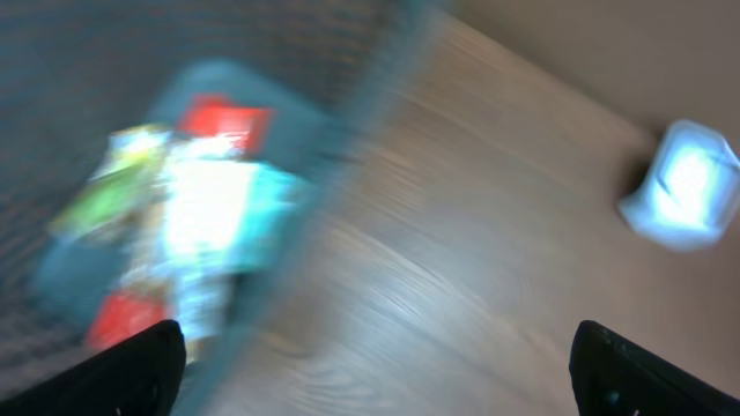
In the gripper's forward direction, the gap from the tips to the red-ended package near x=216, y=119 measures 382 mm.
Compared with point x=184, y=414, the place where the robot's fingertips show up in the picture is higher.
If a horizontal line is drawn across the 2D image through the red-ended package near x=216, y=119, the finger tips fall below it.
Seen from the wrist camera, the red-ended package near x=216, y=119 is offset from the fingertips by 187 mm left.
